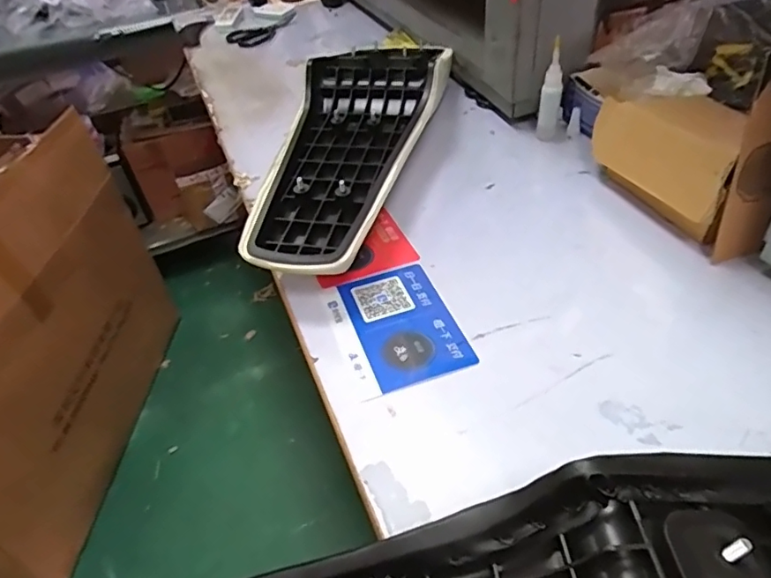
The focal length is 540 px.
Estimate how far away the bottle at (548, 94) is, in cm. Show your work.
Edges: (558, 35), (545, 140)
Real span ≈ 15.2 cm
Span in pixels = √((558 − 545)² + (140 − 35)²) = 106 px
Depth = focal length × real span ÷ span in pixels = 540 × 15.2 ÷ 106 = 77.4 cm
